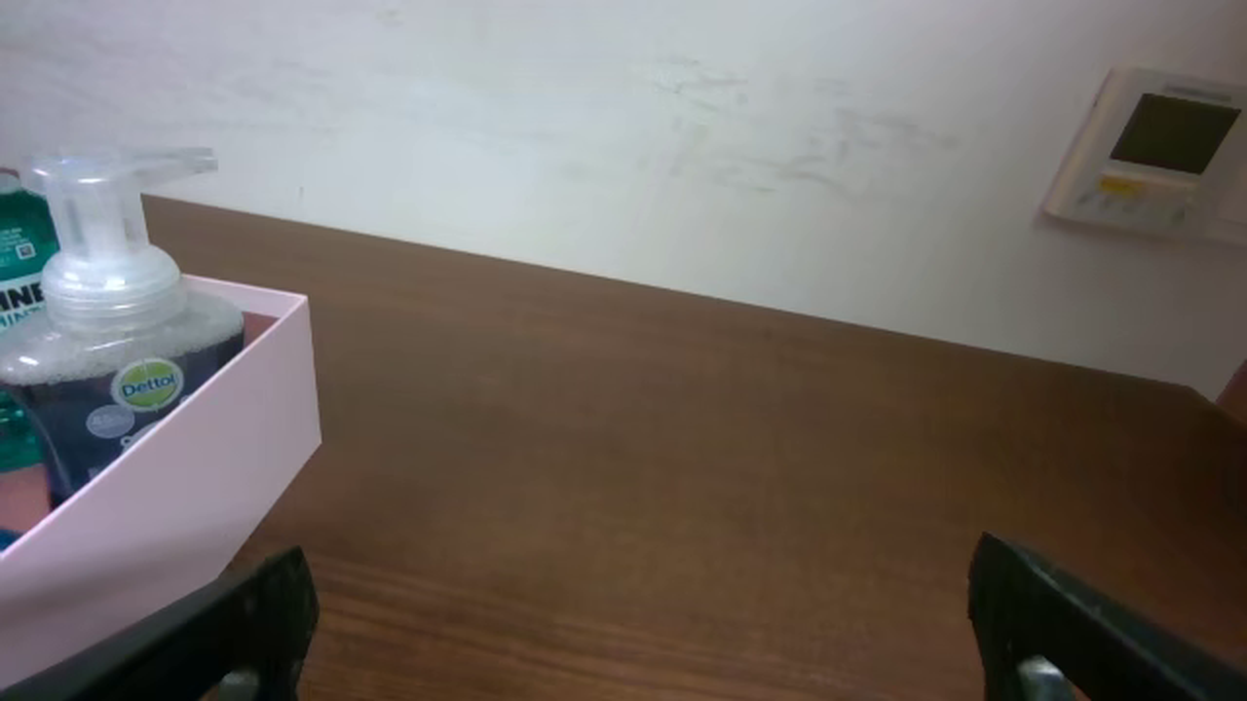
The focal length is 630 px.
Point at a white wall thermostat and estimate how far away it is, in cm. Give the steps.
Pixel: (1154, 162)
Endpoints: (1136, 229), (1163, 75)
Span in pixels = sqrt((1163 - 1136)^2 + (229 - 75)^2) = 156 px
Physical span: about 13.1 cm
Distance = focal length * physical span / span in pixels = 630 * 13.1 / 156 = 52.9 cm
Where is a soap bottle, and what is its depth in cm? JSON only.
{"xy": [131, 337], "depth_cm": 23.8}
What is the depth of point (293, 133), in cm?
59.8
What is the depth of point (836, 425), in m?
0.464
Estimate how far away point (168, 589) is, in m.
0.242
